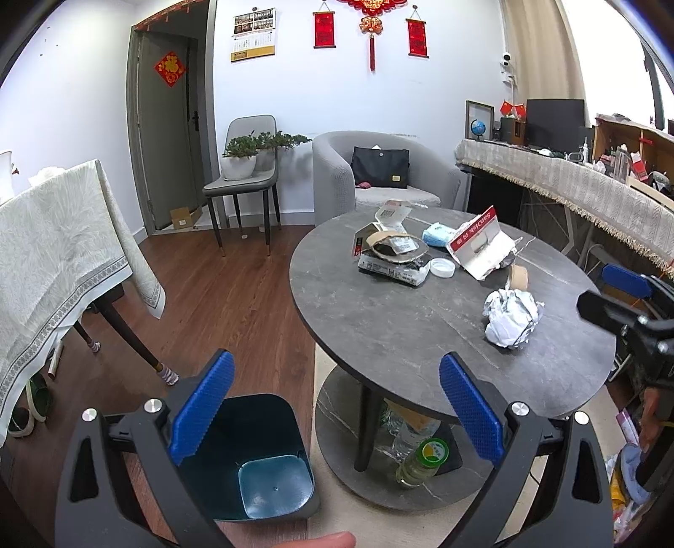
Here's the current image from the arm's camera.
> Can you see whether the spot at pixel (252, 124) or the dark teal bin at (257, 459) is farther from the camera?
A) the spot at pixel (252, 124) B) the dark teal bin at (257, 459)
A)
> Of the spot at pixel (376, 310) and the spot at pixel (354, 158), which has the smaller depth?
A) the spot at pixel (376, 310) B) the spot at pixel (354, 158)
A)
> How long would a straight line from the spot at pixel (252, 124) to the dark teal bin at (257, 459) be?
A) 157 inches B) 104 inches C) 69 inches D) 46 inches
C)
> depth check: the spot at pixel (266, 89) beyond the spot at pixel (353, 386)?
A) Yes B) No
A)
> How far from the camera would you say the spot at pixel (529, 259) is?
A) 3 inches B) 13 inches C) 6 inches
B)
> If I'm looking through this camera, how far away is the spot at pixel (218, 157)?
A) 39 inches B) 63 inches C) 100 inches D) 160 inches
B)
